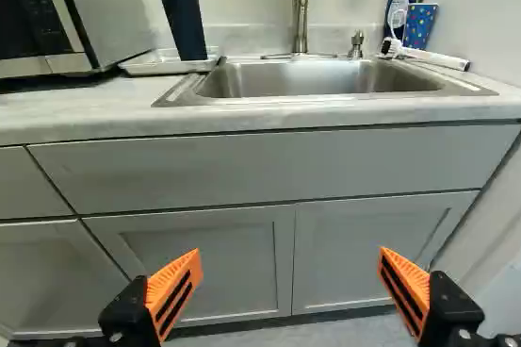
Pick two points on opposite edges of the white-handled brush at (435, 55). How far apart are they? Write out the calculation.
True size ≈ 26.1 cm
Opposite edges: (380, 46), (469, 61)
Size in pixels = √((469 - 380)² + (61 - 46)²) = 90 px
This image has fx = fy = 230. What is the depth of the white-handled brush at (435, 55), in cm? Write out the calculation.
Distance = focal length × true size / size in pixels = 230 × 26.1 / 90 = 66.7 cm
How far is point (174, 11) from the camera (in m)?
0.517
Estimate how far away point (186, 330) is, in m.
0.885
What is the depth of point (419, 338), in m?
0.124
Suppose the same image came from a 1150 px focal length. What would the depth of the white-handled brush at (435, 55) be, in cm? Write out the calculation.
Distance = focal length × true size / size in pixels = 1150 × 26.1 / 90 = 333.5 cm
